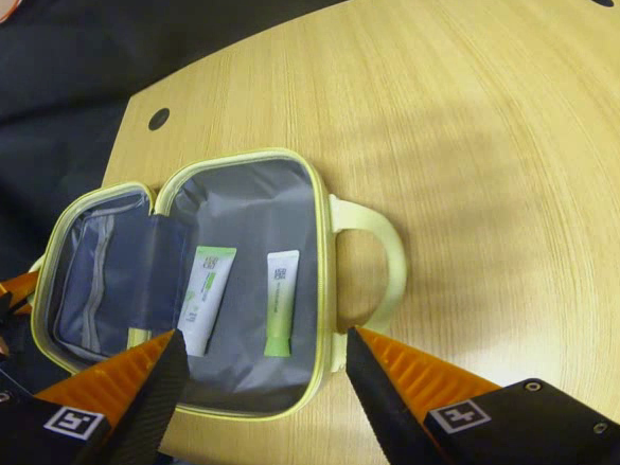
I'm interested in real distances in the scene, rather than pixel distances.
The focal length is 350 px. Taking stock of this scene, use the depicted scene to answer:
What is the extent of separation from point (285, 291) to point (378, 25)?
464mm

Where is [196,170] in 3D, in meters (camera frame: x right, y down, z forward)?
(-0.135, -0.084, 0.386)

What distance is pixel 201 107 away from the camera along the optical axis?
1.727 ft

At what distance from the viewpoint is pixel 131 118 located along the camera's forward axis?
616mm

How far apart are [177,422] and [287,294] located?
0.824 feet

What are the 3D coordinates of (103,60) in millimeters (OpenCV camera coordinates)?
(-389, -372, 488)

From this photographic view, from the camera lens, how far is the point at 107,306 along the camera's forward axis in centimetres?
39.1

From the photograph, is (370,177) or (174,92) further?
(174,92)

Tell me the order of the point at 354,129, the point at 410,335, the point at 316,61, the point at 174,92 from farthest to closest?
the point at 174,92
the point at 316,61
the point at 354,129
the point at 410,335

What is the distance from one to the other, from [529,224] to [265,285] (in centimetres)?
28.1

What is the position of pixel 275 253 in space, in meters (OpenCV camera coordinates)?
(-0.036, 0.026, 0.358)

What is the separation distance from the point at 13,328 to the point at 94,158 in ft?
1.854

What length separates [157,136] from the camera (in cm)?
55.0

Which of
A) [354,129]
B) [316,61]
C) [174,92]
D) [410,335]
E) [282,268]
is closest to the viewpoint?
[410,335]

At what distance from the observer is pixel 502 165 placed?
12.49 inches

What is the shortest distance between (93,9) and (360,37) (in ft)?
1.457

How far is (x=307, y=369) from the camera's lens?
11.71 inches

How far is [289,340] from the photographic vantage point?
1.046 feet

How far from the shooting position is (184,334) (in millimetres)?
337

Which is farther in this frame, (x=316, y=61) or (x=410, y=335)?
(x=316, y=61)

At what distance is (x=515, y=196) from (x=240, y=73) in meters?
0.480

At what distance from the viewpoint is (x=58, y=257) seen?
0.405 metres

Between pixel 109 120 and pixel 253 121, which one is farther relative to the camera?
pixel 109 120
